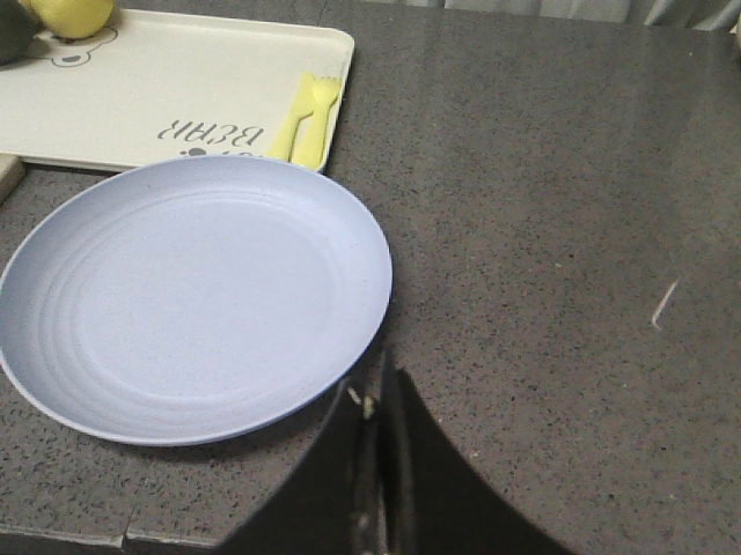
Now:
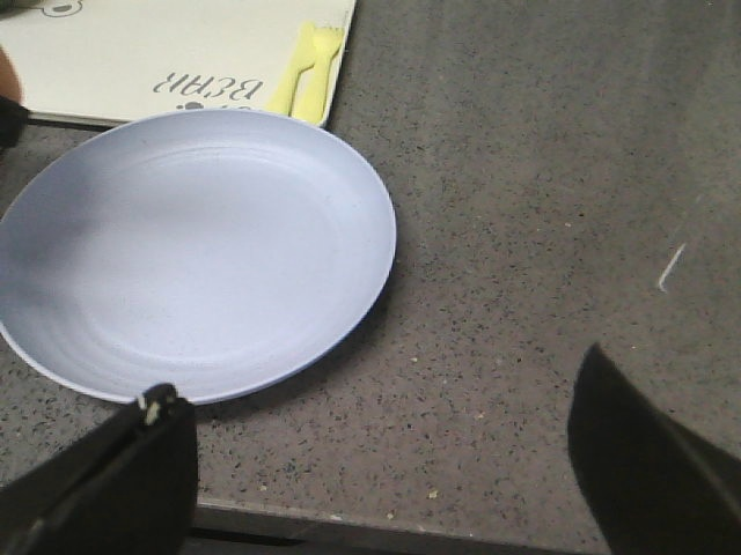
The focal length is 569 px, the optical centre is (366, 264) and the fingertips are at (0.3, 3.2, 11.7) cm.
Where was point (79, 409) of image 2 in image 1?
[79, 449]
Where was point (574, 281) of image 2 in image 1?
[566, 320]
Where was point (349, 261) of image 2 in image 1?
[346, 302]
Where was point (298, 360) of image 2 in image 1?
[296, 398]
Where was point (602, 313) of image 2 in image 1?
[593, 352]
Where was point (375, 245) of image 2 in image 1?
[372, 286]
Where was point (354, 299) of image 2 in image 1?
[351, 338]
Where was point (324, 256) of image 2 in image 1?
[322, 296]
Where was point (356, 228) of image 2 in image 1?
[353, 269]
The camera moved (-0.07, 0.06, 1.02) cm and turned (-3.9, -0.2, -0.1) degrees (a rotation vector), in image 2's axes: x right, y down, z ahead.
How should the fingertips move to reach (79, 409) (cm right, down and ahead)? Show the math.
In image 1: (79, 449)
Lens distortion: small
Without the rotation = (79, 449) rotated by (3.9, 0.2, 0.1) degrees = (87, 406)
Shift in x = 87 - 79 = 8 px, too small to triangulate
Depth ~ 29.0 cm
Right of the camera = (x - centre x) * depth / focal length = (79 - 366) * 29.0 / 569 = -14.6 cm
Down from the camera = (y - centre y) * depth / focal length = (409 - 264) * 29.0 / 569 = 7.4 cm
Offset = (right, down, depth) - fingertips = (-14.6, 7.4, 29.0) - (0.3, 3.2, 11.7) = (-14.9, 4.2, 17.3) cm
Is that point where the fingertips would close? no
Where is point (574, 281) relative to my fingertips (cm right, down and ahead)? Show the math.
In image 1: (566, 320)
Lens distortion: small
Without the rotation = (566, 320) rotated by (3.9, 0.2, 0.1) degrees = (567, 281)
Shift in x = 567 - 574 = -7 px, too small to triangulate
Depth ~ 35.3 cm
Right of the camera = (x - centre x) * depth / focal length = (574 - 366) * 35.3 / 569 = 12.9 cm
Down from the camera = (y - centre y) * depth / focal length = (281 - 264) * 35.3 / 569 = 1.1 cm
Offset = (right, down, depth) - fingertips = (12.9, 1.1, 35.3) - (0.3, 3.2, 11.7) = (12.6, -2.1, 23.6) cm
Is that point where the fingertips would close? no
